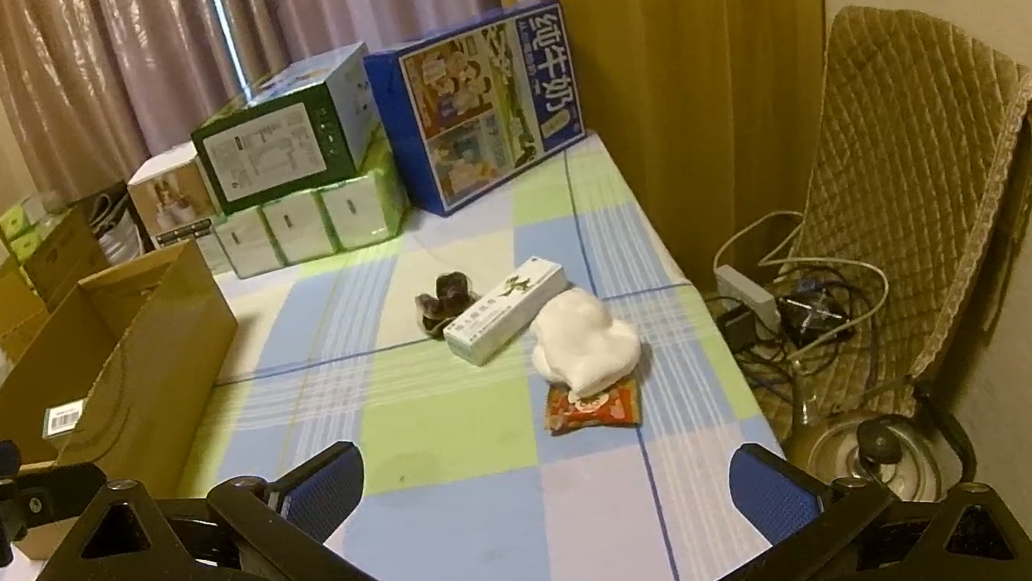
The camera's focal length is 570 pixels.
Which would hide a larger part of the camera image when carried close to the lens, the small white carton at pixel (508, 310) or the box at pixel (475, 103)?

the box

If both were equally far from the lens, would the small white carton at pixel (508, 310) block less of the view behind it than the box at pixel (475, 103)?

yes

